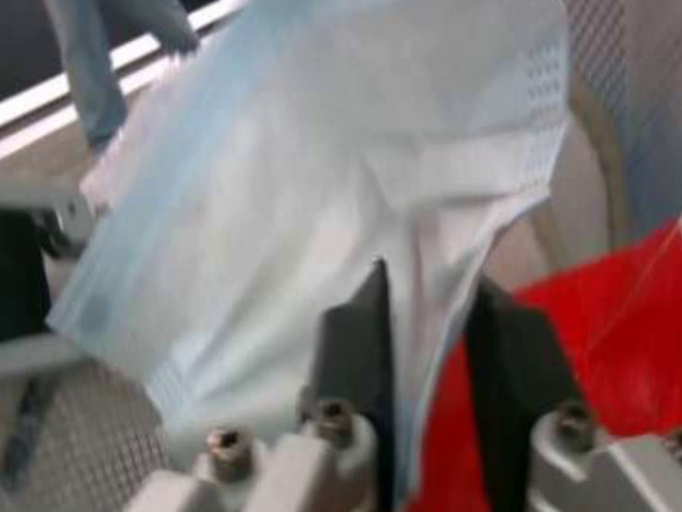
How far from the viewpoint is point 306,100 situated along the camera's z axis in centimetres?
15.2

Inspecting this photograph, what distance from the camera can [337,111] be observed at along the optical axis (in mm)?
151

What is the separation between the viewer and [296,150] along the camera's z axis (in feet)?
0.499

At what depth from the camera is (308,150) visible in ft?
0.497
